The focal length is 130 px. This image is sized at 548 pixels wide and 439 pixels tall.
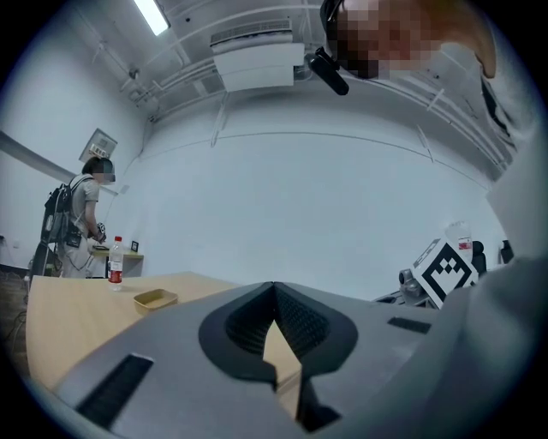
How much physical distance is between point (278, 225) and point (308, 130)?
1022 mm

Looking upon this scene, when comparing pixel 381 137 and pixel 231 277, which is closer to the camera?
pixel 231 277

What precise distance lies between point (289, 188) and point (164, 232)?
4.336ft

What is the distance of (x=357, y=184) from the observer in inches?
38.19

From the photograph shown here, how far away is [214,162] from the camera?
1.213m

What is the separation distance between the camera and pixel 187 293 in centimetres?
53.7

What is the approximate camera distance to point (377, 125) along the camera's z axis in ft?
3.670

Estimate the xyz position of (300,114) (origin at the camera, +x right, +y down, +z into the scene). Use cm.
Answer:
(32.2, -123.6, 127.5)

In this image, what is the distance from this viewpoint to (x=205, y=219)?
1.069m

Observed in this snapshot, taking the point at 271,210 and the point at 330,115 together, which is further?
the point at 330,115

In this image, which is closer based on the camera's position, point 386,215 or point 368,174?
point 386,215

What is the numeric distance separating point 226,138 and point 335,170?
1.196m

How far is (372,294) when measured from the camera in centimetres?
76.3

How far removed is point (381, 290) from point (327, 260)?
526 mm

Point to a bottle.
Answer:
(114, 260)

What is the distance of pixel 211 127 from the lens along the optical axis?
1.381 metres

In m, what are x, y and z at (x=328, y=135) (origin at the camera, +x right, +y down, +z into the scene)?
(0.552, -0.849, 1.122)

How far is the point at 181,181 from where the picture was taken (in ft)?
4.027
